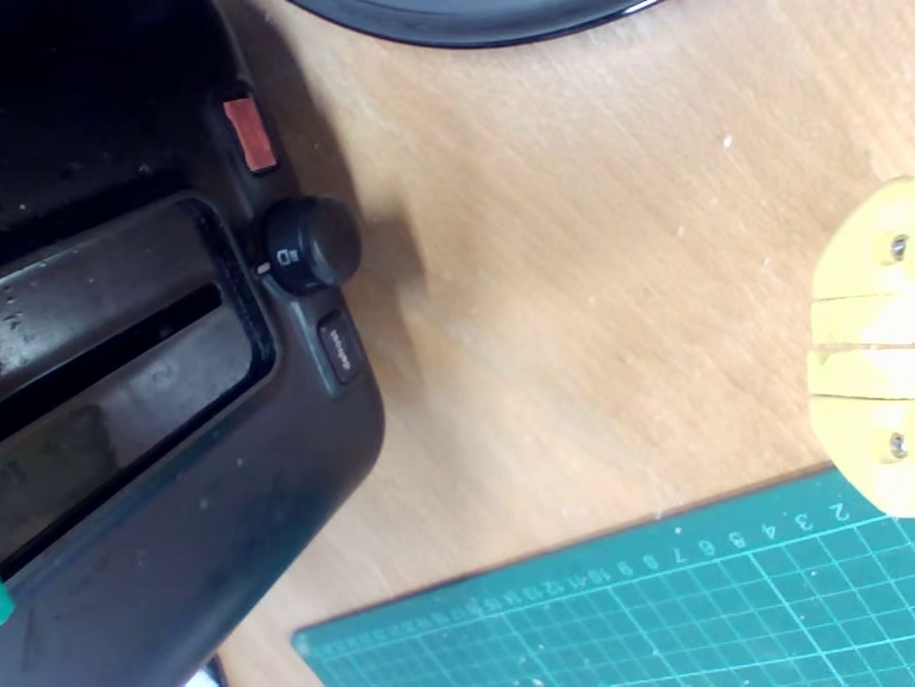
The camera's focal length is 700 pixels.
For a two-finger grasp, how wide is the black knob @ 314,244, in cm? about 3.7 centimeters
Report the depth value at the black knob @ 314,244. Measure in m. about 0.261 meters
